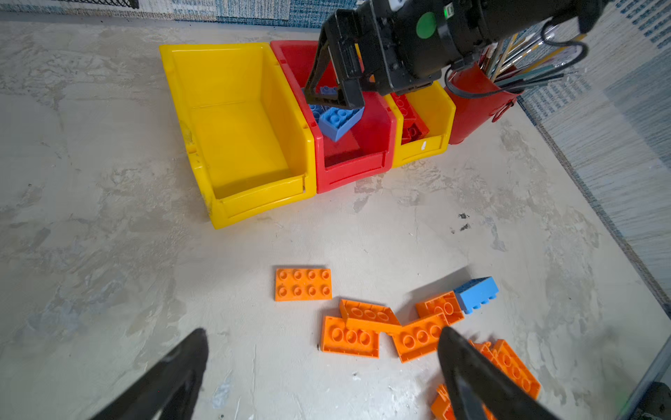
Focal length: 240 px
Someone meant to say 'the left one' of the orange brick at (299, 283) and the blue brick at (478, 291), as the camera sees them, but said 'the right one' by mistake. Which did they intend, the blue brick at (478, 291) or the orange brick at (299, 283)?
the orange brick
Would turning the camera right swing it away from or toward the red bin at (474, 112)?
toward
